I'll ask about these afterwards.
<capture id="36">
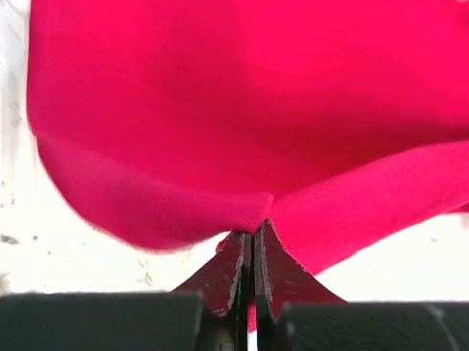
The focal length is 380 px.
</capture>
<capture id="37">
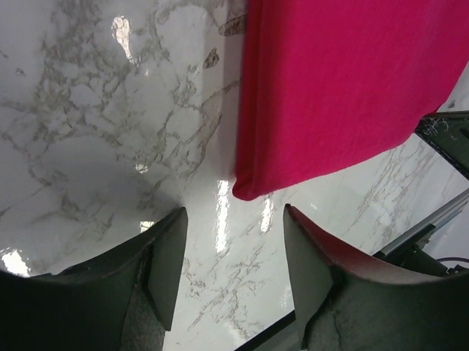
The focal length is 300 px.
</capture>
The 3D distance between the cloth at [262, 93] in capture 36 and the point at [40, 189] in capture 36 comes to 221 millimeters.
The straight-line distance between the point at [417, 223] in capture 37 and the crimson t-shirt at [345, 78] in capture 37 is 455 millimeters.
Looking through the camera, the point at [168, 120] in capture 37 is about 120 millimeters away.
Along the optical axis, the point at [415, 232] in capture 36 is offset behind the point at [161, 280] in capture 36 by 100 millimeters.
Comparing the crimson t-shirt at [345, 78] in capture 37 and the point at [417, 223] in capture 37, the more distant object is the point at [417, 223] in capture 37.
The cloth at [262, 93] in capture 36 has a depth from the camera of 379 millimeters.
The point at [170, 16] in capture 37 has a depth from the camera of 100 millimeters.
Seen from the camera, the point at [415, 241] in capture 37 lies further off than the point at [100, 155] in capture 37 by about 404 millimeters.
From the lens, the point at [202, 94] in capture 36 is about 363 millimeters away.
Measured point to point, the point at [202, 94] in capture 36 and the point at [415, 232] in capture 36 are 319 millimeters apart.
